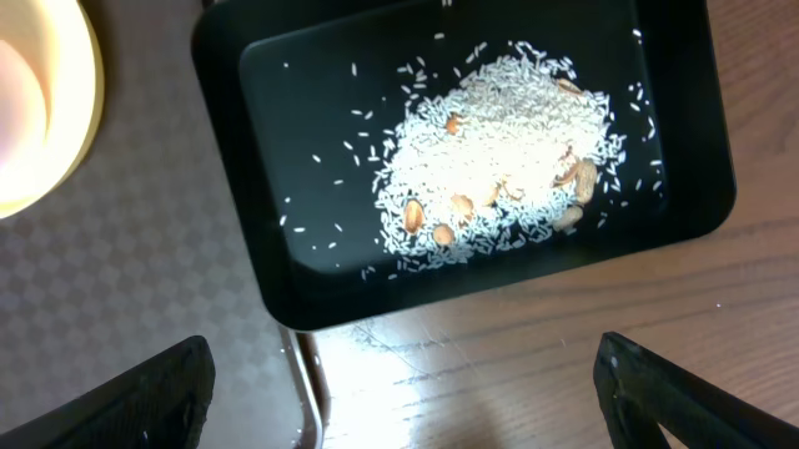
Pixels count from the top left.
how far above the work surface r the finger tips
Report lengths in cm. 17.3
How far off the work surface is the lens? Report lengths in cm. 26.3
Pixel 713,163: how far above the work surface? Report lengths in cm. 3.2
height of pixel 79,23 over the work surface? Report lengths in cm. 1.8
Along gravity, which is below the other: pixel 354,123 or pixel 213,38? pixel 354,123
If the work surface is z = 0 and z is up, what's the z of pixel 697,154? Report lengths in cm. 2.4
